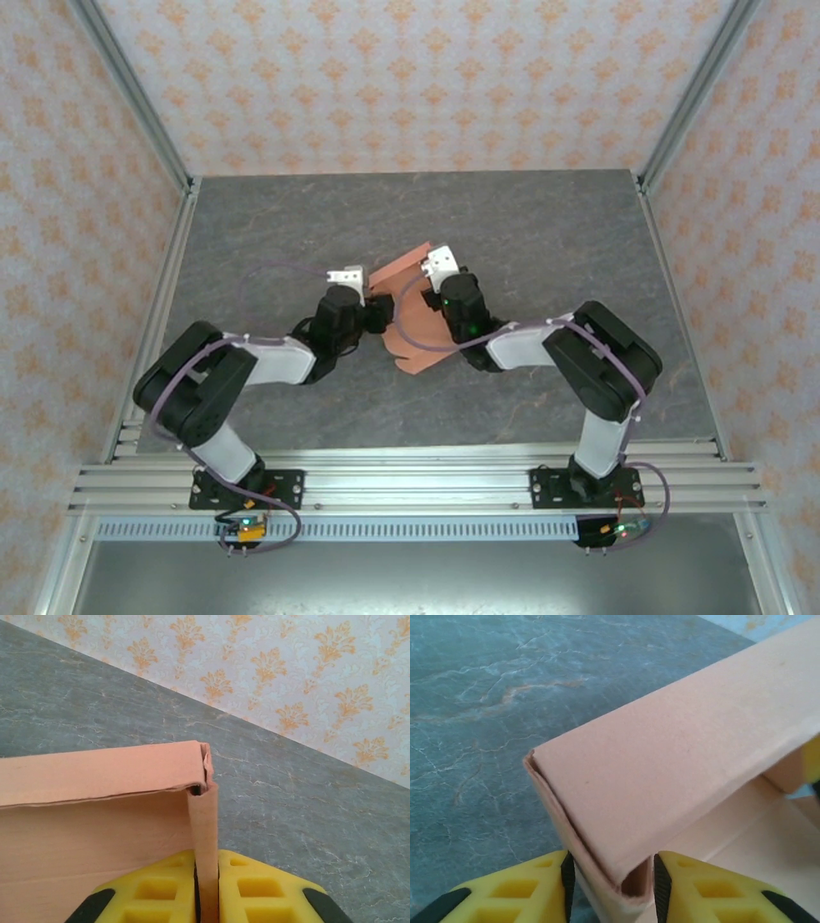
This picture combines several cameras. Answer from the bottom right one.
1. Looking at the image, does the box seen at [685, 762] sit to the right of the end effector?
yes
2. In the gripper's own coordinates, how far up or down is the box seen at [685, 762] from its approach axis, in cm? No need to be exact.
up by 4 centimetres
3. camera to the box seen at [685, 762] distance pls
Measure in cm. No need to be exact.
about 8 centimetres
